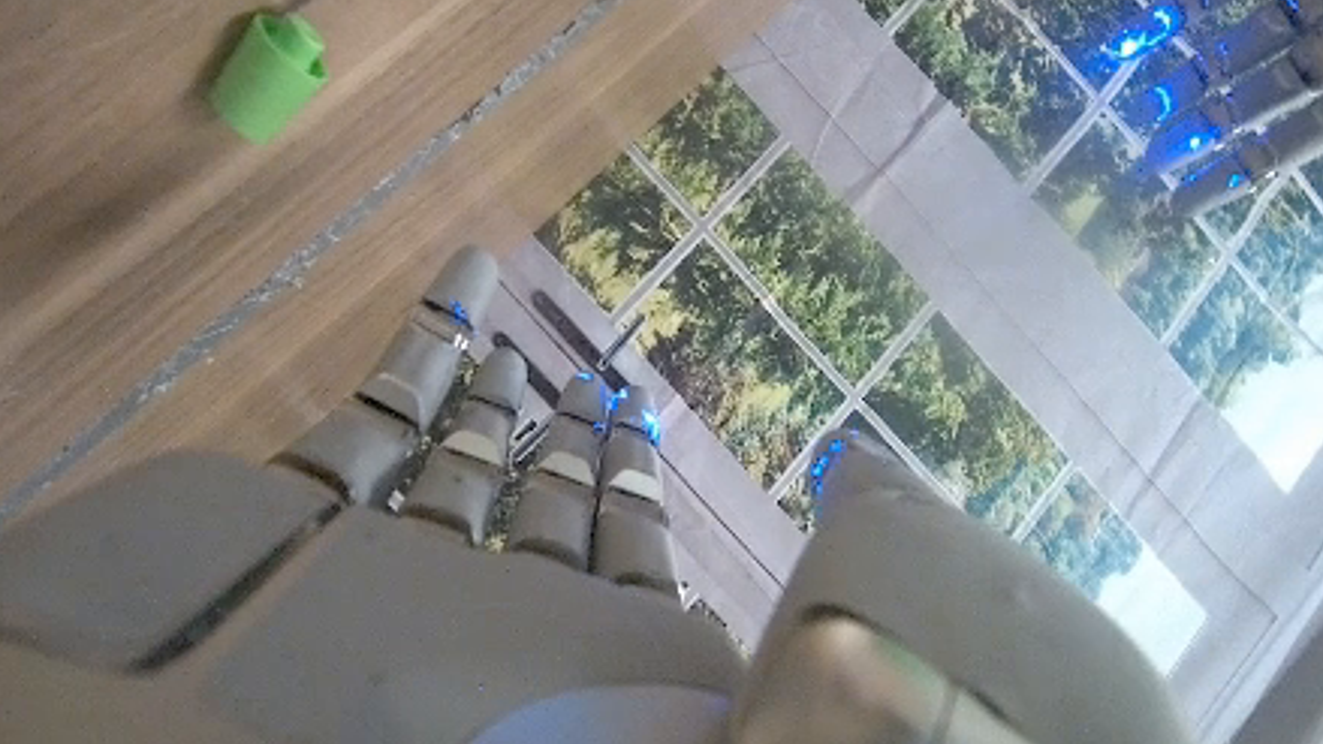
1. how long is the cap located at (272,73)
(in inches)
1.2 in.
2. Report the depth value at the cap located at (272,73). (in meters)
0.164 m.
